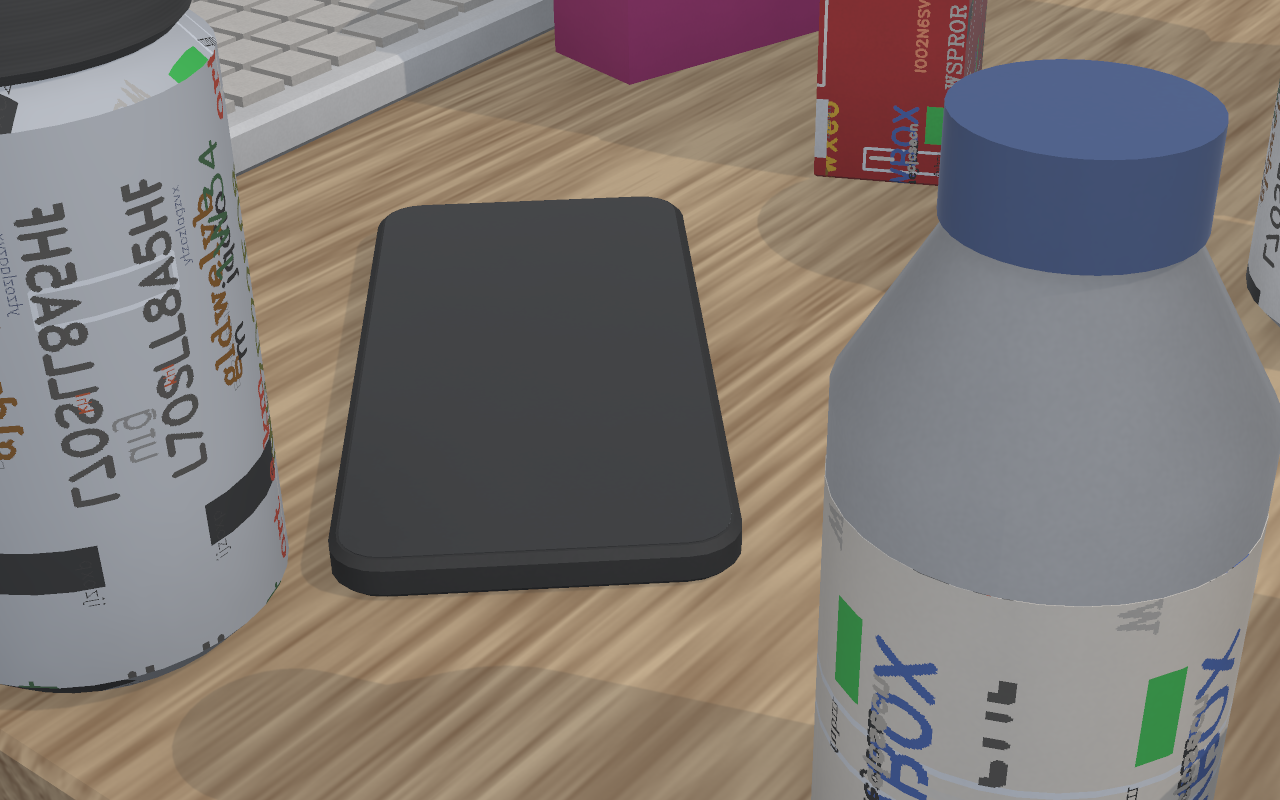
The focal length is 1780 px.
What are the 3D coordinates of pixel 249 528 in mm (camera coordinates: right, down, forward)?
(-65, 21, 294)

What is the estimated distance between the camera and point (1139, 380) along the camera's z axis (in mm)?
188

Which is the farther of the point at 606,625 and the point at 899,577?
the point at 606,625

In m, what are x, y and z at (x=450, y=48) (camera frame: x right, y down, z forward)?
(-0.057, -0.106, 0.535)

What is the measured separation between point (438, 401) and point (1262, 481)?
0.194 metres

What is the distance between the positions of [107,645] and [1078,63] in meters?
0.174

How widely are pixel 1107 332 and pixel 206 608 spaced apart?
16.3 cm

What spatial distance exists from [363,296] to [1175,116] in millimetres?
257

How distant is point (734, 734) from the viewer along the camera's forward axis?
0.923 ft

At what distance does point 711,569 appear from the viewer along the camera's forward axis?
315 millimetres

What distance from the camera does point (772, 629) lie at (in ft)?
0.999

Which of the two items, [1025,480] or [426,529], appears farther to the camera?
[426,529]

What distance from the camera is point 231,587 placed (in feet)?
0.961

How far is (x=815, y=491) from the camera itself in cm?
34.1

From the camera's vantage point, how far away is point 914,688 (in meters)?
0.208

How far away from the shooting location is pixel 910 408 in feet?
0.645

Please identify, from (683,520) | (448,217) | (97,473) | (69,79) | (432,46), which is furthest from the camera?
(432,46)
